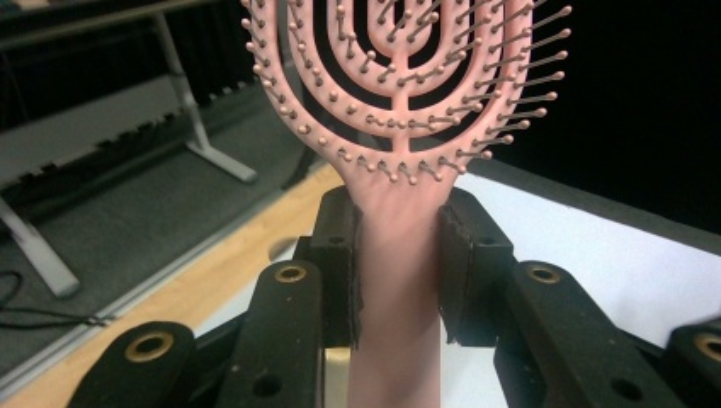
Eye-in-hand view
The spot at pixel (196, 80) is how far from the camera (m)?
2.13
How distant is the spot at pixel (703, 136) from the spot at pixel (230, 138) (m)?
1.85
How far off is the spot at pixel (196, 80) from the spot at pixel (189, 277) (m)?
2.01
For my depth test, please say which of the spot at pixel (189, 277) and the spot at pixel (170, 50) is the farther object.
spot at pixel (170, 50)
